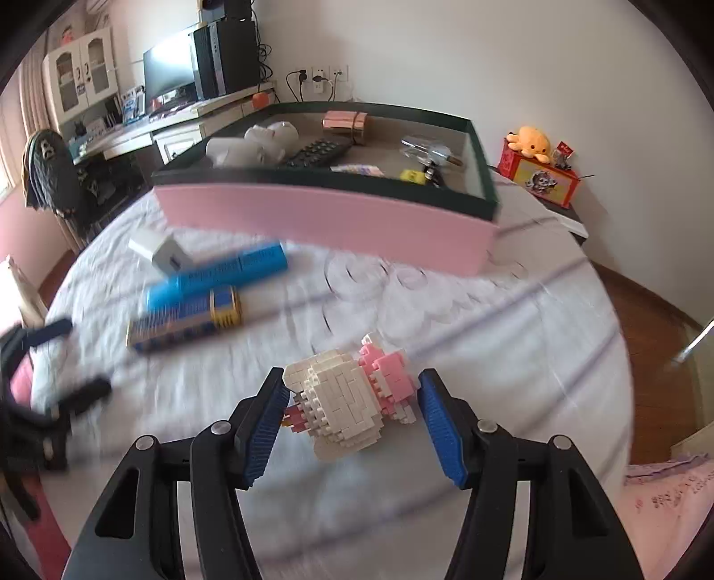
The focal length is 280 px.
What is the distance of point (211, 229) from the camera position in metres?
0.208

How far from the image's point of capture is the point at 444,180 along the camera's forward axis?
9.73 inches

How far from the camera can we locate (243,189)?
0.551 feet

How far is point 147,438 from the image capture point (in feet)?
0.202

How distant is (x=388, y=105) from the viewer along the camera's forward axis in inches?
11.00

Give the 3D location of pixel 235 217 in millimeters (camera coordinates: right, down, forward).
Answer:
(-89, -68, 191)

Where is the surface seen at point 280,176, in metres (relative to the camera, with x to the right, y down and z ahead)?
(-0.045, -0.081, 0.156)

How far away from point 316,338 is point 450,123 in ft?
1.020

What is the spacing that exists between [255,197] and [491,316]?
17.2cm

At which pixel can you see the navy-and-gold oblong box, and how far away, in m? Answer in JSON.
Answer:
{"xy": [185, 324], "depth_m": 0.137}

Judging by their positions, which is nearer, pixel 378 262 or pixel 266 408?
pixel 266 408

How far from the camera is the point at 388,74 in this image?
85.5cm

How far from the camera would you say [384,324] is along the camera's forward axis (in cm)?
15.0

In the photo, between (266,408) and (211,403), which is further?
(211,403)

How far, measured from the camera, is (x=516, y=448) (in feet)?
0.202

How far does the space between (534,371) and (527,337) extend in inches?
0.89

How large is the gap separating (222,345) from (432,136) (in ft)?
1.092

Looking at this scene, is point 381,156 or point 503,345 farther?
point 381,156
